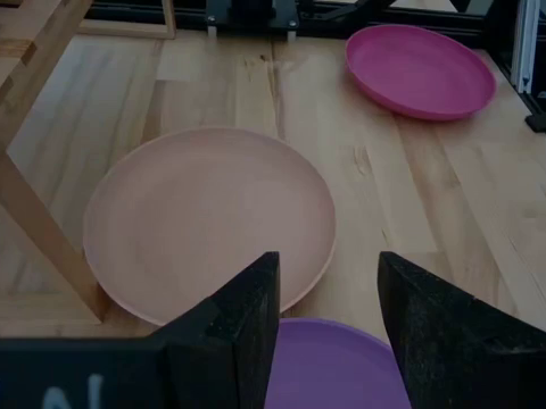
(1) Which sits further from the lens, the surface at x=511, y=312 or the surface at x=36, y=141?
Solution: The surface at x=36, y=141 is the more distant one.
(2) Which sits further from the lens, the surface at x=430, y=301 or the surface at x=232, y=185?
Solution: The surface at x=232, y=185 is the more distant one.
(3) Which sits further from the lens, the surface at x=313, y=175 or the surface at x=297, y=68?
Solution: The surface at x=297, y=68 is the more distant one.
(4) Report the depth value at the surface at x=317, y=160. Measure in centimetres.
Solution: Approximately 38.1 cm.
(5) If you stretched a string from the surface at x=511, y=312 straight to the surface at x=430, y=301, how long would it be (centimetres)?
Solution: I get 27.9 cm.
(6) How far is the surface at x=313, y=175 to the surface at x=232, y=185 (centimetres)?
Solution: That's roughly 7.6 cm.
